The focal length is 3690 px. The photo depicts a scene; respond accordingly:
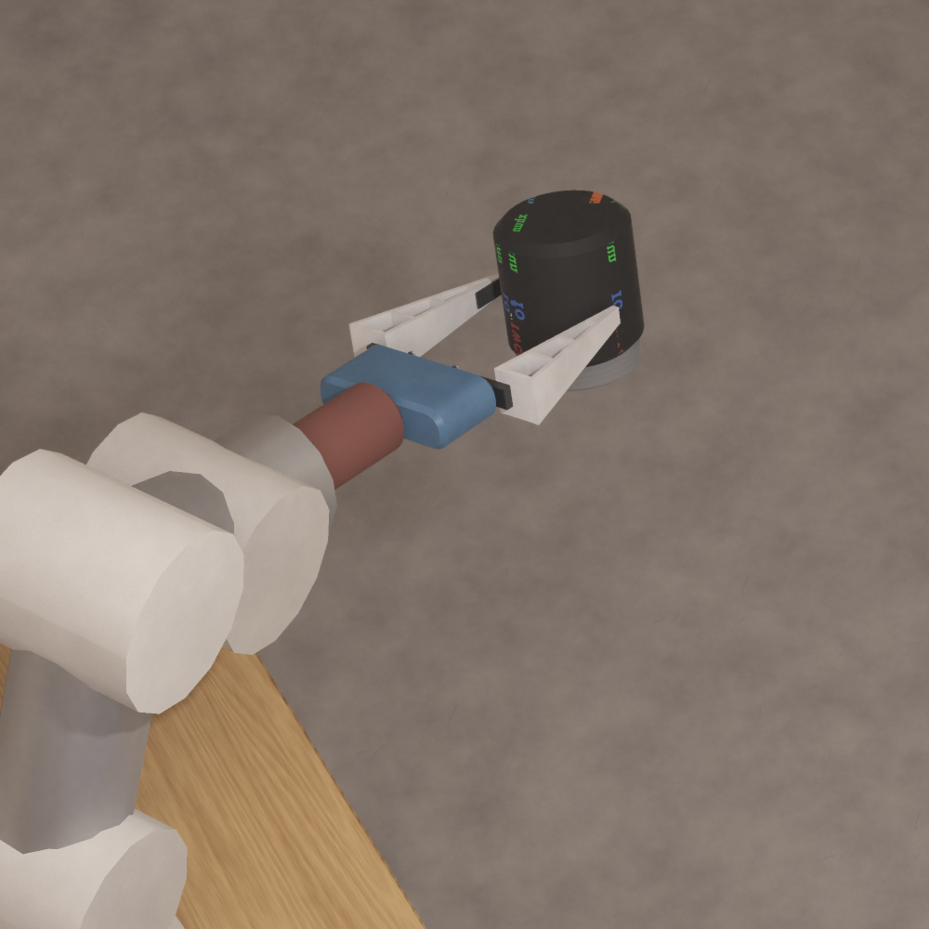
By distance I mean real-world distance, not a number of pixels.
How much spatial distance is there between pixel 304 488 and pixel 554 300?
9.82 inches

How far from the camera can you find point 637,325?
2.16m

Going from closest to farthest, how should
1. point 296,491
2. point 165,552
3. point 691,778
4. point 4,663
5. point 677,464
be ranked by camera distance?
point 165,552
point 296,491
point 4,663
point 691,778
point 677,464

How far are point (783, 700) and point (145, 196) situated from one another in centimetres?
87.2

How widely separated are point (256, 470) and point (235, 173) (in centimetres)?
168.1

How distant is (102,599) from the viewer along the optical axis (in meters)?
1.76

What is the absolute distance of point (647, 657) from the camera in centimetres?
317.4

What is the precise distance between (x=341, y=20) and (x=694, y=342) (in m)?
0.58

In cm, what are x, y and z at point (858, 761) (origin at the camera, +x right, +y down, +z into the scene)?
(33.0, 24.9, 308.7)

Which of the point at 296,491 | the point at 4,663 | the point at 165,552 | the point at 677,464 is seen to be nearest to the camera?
the point at 165,552

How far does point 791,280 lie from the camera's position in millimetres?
3461

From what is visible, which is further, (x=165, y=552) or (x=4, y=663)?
(x=4, y=663)

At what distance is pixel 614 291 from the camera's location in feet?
7.00

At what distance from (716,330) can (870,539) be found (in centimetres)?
28.9

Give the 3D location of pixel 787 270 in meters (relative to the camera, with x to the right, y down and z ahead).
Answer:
(0.304, -0.182, 3.469)

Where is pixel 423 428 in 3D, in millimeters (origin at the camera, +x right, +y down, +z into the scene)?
(-23, -20, 2046)

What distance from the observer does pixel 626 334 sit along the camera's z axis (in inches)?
84.72

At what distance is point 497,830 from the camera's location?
3063 millimetres

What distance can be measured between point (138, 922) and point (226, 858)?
0.17 meters

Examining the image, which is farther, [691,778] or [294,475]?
[691,778]

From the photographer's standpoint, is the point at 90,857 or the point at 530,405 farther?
the point at 530,405

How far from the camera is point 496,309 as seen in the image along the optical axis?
3459mm

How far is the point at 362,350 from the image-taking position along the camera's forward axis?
2139 mm
